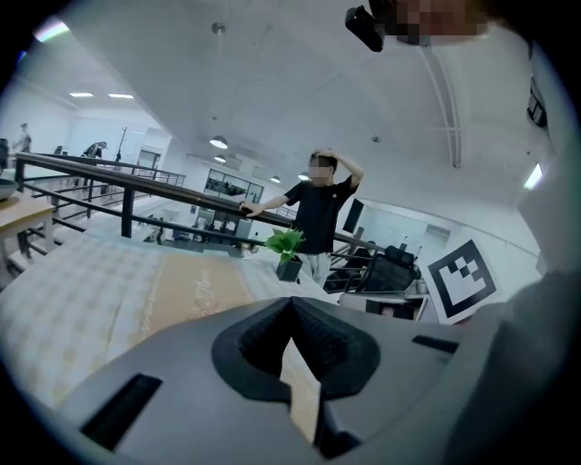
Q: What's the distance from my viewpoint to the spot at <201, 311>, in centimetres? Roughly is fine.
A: 32 centimetres
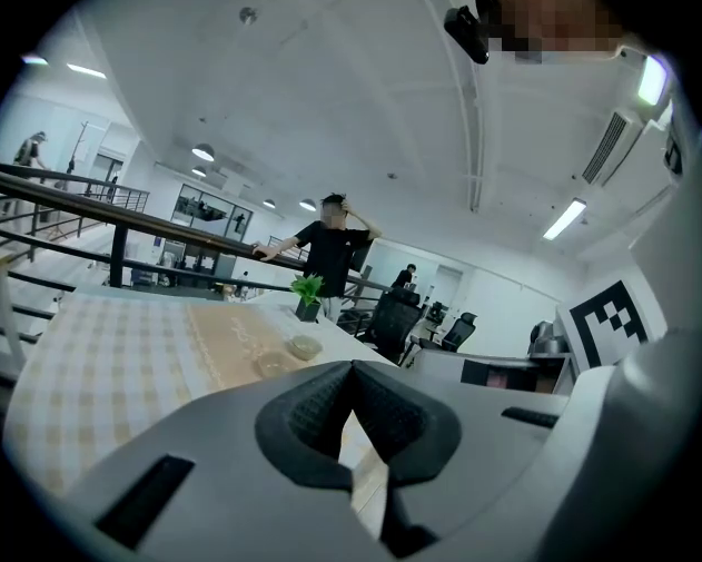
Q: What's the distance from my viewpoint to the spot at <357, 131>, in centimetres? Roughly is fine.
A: 245 centimetres
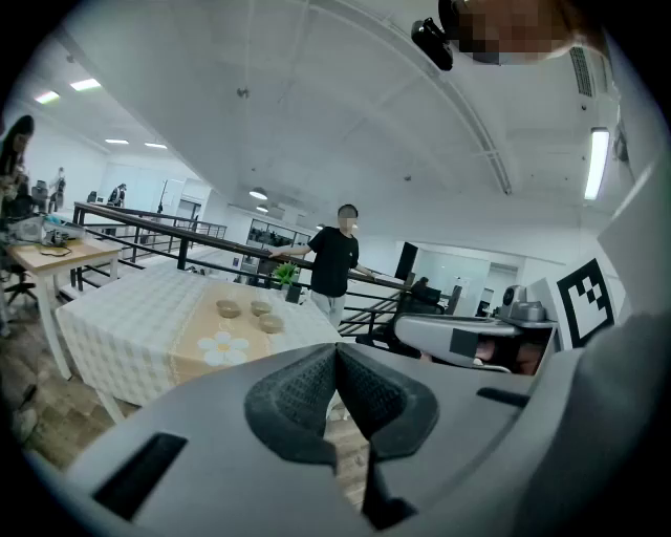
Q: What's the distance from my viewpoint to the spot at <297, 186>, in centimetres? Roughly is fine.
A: 492 centimetres
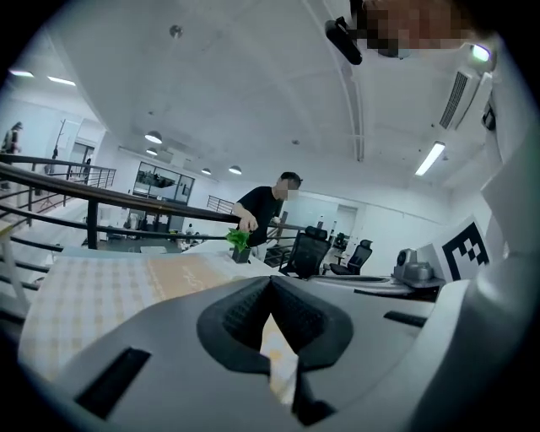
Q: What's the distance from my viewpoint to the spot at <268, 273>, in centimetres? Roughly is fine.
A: 81 centimetres
